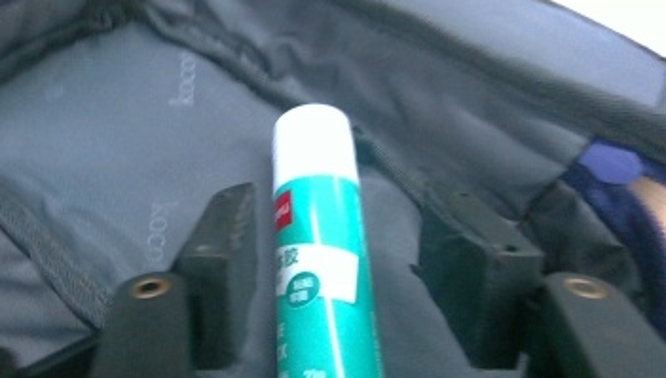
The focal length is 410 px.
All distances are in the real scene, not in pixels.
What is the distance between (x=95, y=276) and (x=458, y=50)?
0.13m

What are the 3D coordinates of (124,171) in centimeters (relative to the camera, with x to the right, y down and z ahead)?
(-7.0, -0.6, 13.4)

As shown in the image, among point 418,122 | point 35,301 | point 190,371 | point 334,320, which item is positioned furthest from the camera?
point 418,122

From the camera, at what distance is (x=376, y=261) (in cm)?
12.9

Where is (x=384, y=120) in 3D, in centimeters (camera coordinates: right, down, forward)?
(1.8, -2.4, 14.6)

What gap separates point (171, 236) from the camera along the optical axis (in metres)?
0.13

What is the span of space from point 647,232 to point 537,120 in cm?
3.9

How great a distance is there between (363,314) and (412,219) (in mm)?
59

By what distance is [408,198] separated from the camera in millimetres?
140

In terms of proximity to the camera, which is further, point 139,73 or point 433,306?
point 139,73

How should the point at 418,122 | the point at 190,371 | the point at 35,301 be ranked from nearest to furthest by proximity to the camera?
1. the point at 190,371
2. the point at 35,301
3. the point at 418,122

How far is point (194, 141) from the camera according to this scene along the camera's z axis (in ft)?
0.47

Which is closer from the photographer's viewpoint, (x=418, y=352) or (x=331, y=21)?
(x=418, y=352)

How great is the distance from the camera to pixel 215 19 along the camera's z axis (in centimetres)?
16.5

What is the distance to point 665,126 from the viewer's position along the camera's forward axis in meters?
0.11

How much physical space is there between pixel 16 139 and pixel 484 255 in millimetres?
147

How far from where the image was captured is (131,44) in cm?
16.1

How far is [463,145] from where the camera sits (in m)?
0.13

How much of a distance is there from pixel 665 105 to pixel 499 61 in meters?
0.05

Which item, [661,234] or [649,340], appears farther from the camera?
[661,234]

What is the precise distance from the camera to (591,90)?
11.5 centimetres

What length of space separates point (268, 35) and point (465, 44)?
0.07m

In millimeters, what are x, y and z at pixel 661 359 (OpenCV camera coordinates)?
(42, 22, 55)
